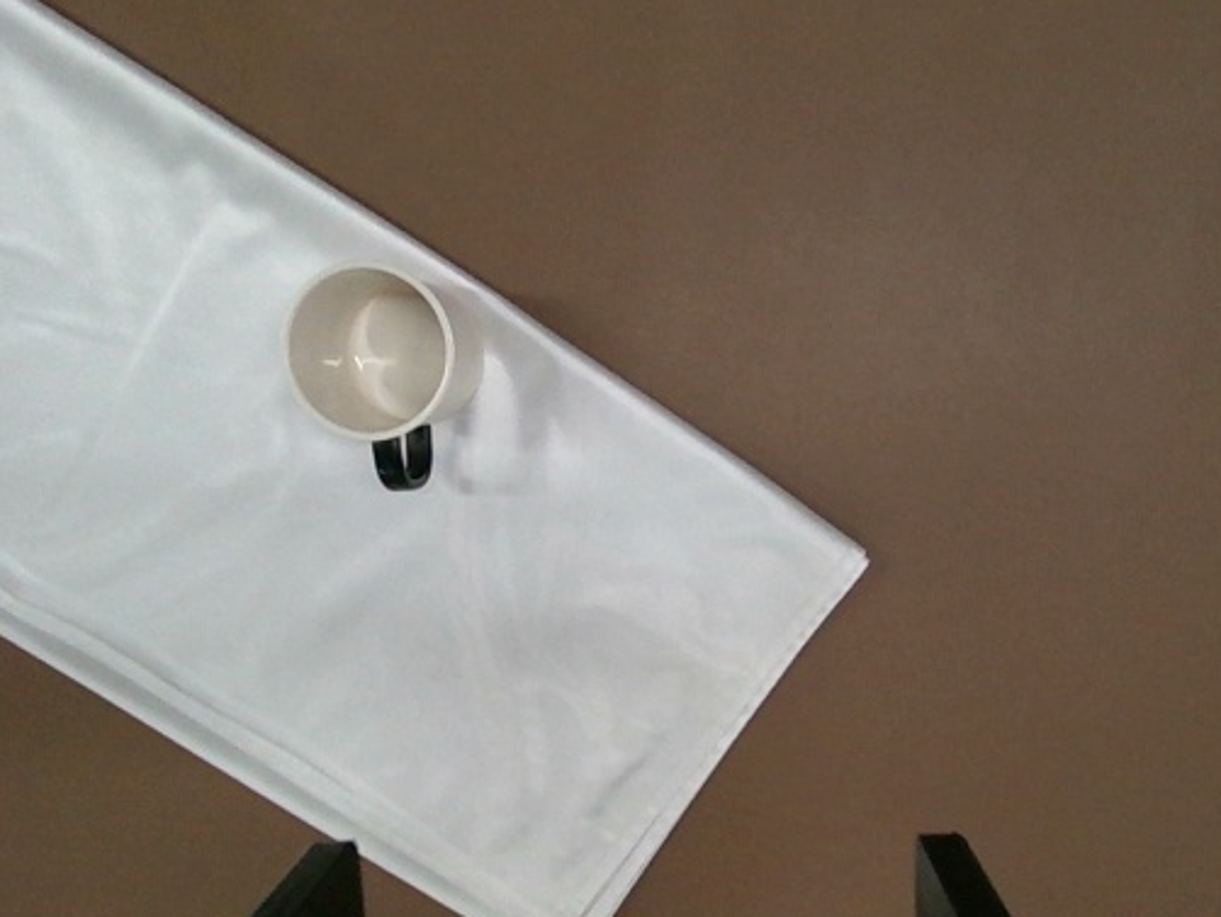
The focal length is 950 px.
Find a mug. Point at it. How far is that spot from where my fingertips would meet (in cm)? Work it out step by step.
Where the fingertips would meet: pixel (642, 850), depth ≈ 16.4 cm
Mug: pixel (383, 356), depth ≈ 57.4 cm
Forward = object depth - fingertip depth = 57.4 - 16.4 = 41.0 cm
Right of the fingertips ≈ -18.5 cm
Down from the fingertips ≈ -15.2 cm
Distance = √(forward² + right² + down²) = √(41.0² + (-18.5)² + (-15.2)²) = 47.5 cm
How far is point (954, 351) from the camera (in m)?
0.567
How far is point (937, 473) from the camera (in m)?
0.577
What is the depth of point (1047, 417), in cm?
57.1
